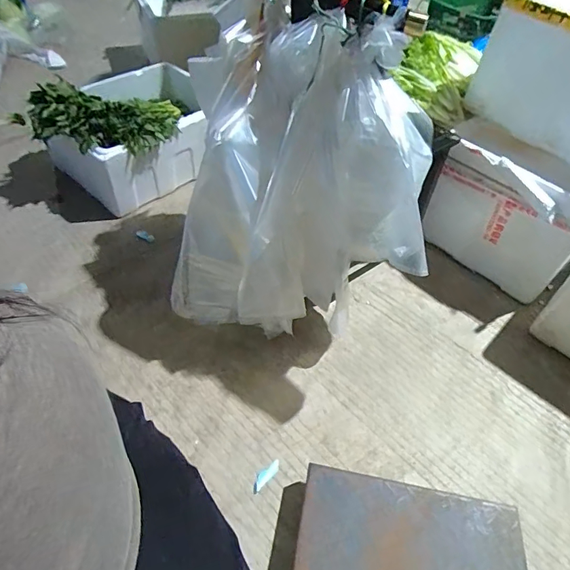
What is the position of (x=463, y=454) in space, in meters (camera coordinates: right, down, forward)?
(0.408, 0.386, 0.958)

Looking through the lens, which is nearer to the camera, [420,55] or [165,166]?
[420,55]

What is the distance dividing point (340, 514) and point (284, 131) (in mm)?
731

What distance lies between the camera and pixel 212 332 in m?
1.200

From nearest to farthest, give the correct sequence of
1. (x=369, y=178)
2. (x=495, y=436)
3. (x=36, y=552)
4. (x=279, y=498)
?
(x=36, y=552)
(x=369, y=178)
(x=279, y=498)
(x=495, y=436)

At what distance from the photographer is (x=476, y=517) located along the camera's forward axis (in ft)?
2.568

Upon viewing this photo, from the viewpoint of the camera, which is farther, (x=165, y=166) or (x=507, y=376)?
(x=165, y=166)

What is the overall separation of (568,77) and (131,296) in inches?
53.76

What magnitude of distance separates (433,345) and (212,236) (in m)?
0.667

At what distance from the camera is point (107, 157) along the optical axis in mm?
1437

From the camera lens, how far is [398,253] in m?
0.807

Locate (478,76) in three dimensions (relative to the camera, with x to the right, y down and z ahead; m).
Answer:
(0.546, -0.590, 1.188)

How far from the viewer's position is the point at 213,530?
17.78 inches

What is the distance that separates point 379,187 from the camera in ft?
2.550

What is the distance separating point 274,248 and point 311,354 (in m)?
0.348

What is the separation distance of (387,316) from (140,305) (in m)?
0.786

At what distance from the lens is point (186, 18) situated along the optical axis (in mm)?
2189

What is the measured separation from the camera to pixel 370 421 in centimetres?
101.2

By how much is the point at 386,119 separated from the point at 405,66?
2.143 ft

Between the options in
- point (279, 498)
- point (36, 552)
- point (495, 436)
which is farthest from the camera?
point (495, 436)

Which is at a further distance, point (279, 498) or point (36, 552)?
point (279, 498)

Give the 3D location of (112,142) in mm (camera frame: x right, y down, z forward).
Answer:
(-580, -481, 1416)

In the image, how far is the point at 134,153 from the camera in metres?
1.417
